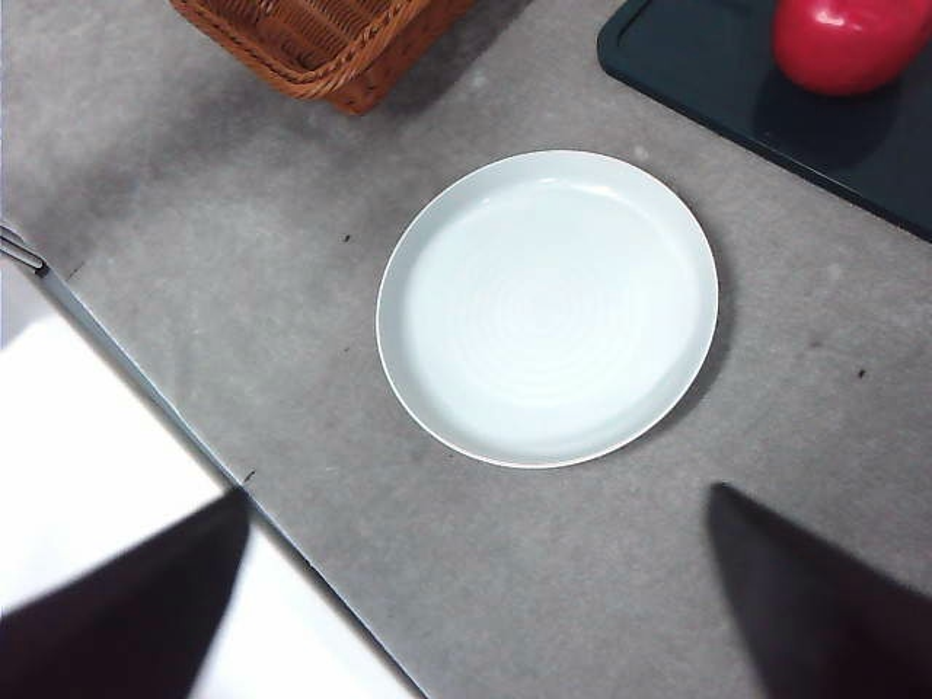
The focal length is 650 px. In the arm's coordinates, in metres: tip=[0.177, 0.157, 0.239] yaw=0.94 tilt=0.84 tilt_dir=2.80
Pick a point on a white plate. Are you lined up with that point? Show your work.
White plate: pixel (548, 294)
Going straight down, the gripper lands at: (610, 590)
Offset right in the image ≈ -0.022 m
Offset up in the image ≈ 0.156 m
Image right, in the arm's axes = (cos(yaw), sin(yaw)) = (cos(0.94), sin(0.94)) = (0.590, 0.808)
Image up, in the arm's axes = (-sin(yaw), cos(yaw)) = (-0.808, 0.590)
Move = offset right * image right + offset up * image up = -0.022 * (0.590, 0.808) + 0.156 * (-0.808, 0.590) = (-0.139, 0.074) m
Goal = tip + move = (0.177, 0.157) + (-0.139, 0.074) = (0.038, 0.231) m
Length of the move = sqrt((-0.139)^2 + 0.074^2) = 0.157 m
Lined up (within 0.02 m)? 0.157 >= 0.02, so no
